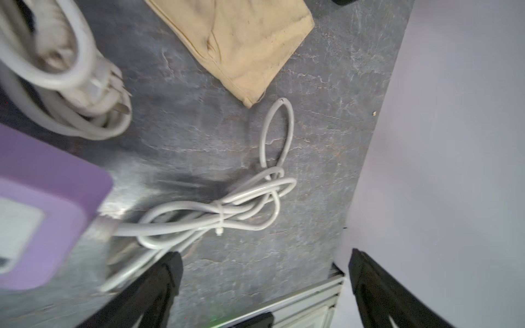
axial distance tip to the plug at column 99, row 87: 5 centimetres.
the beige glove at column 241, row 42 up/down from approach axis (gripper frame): 10 centimetres up.
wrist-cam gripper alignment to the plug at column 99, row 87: 10 centimetres left; 8 centimetres up.
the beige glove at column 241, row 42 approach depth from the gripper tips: 15 centimetres.
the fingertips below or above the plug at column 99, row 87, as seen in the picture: Below.
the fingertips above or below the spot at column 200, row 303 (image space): Above.
